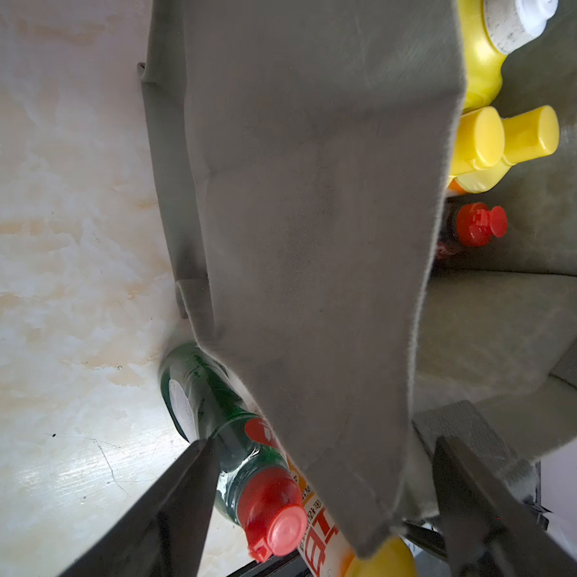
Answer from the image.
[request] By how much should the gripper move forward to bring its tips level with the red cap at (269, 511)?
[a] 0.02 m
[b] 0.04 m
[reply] a
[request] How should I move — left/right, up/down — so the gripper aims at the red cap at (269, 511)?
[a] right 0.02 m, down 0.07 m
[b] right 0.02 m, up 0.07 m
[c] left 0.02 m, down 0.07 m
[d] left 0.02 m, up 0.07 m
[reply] c
